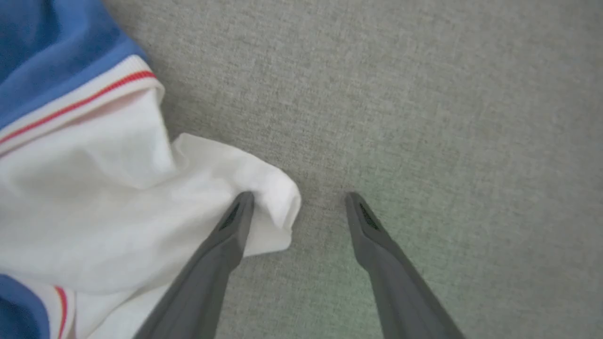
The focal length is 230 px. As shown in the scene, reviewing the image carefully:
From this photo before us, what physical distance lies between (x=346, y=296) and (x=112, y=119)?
0.374 ft

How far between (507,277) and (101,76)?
0.196 meters

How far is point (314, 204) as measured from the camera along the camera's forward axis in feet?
0.332

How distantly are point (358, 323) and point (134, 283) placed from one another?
9.5cm

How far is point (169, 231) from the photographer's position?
0.084 metres

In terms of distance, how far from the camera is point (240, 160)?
0.313 feet

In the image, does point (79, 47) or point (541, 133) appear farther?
point (541, 133)

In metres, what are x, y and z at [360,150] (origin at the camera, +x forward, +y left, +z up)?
(0.101, -0.026, 0.008)

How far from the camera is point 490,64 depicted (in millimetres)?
106

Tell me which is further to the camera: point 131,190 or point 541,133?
point 541,133

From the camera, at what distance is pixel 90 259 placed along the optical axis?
0.077m

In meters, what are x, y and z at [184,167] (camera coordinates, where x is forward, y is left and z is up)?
(0.088, 0.043, 0.000)

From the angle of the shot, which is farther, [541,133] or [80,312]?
[541,133]

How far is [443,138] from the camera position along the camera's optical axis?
104 millimetres

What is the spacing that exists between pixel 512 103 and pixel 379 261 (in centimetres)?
10.2

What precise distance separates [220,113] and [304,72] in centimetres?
3.9

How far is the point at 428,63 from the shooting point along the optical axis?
103 millimetres

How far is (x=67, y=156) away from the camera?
7.0 centimetres

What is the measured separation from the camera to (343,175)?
101mm

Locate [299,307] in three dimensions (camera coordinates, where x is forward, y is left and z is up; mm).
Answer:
(104, 0, -63)

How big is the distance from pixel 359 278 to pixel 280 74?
0.096m
